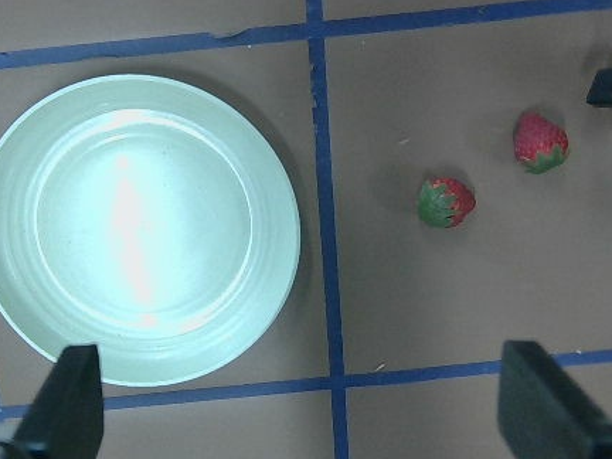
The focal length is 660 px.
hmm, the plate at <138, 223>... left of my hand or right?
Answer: Left.
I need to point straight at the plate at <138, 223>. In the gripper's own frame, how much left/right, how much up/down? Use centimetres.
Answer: Left by 9.0 centimetres, then down by 3.2 centimetres.
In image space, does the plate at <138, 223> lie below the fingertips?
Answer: No.
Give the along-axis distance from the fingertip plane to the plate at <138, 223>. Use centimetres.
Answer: 25.8 centimetres.
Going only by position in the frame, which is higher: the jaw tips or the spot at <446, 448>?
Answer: The jaw tips.
